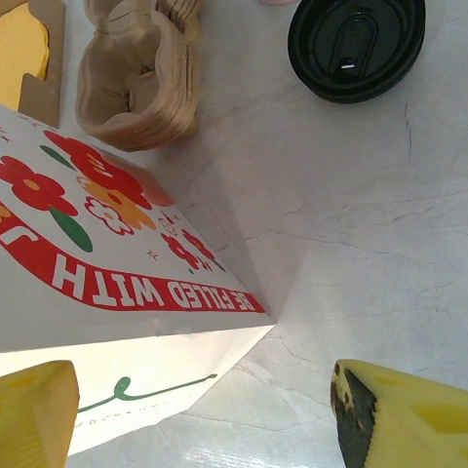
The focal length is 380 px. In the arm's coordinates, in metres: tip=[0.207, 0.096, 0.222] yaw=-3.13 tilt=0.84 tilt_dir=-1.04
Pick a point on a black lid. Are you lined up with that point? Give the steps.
Black lid: at (352, 48)
Spot straight below the gripper: (349, 346)
Offset right in the picture: about 0.029 m
Offset up in the picture: about 0.214 m
Picture right, in the arm's axes = (cos(yaw), sin(yaw)) = (cos(-3.13), sin(-3.13)) = (-1.000, -0.012)
Picture up, in the arm's axes = (-sin(yaw), cos(yaw)) = (0.012, -1.000)
Move = offset right * picture right + offset up * picture up = 0.029 * (-1.000, -0.012) + 0.214 * (0.012, -1.000) = (-0.026, -0.214) m
Target = tip + move = (0.207, 0.096) + (-0.026, -0.214) = (0.181, -0.118) m
Length of the move = sqrt((-0.026)^2 + (-0.214)^2) = 0.216 m
Lined up (within 0.02 m)? 0.216 >= 0.02, so no
